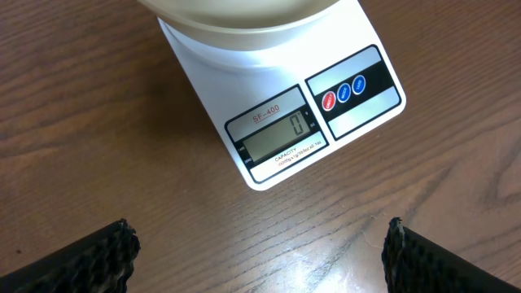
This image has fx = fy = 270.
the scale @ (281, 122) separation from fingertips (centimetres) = 12.8
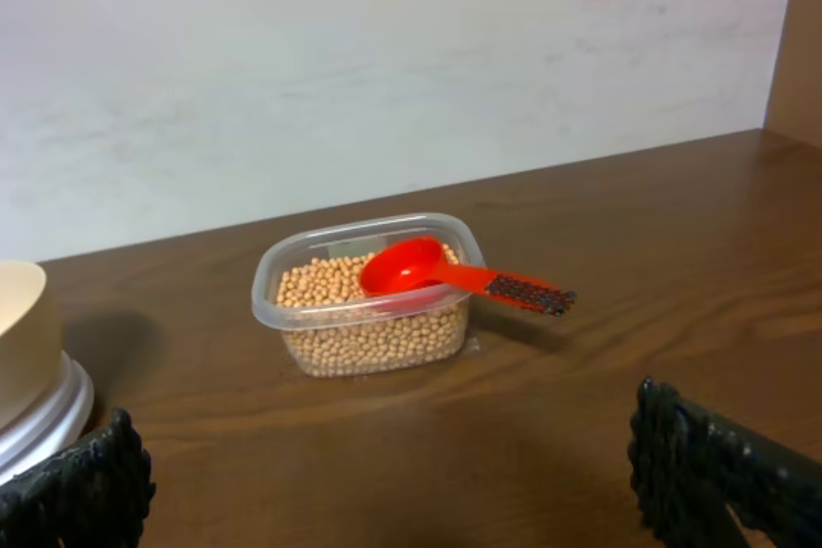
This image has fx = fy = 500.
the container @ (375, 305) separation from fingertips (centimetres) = 20.7
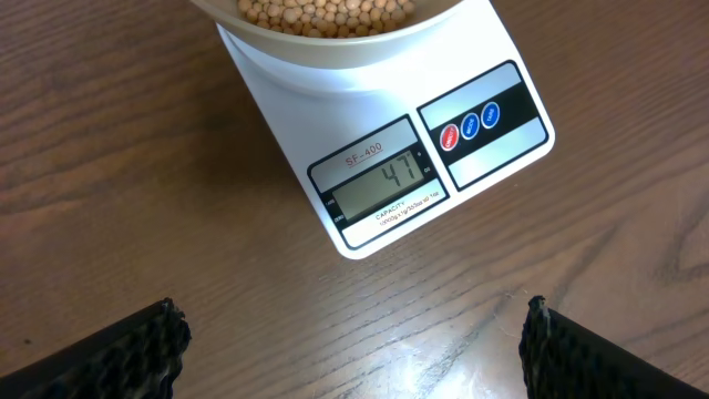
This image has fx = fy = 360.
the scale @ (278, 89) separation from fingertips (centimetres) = 15.8
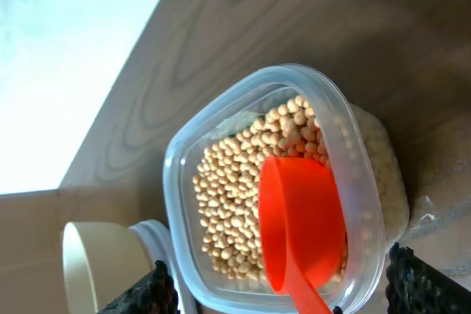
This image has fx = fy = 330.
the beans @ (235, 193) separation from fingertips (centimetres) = 12.2
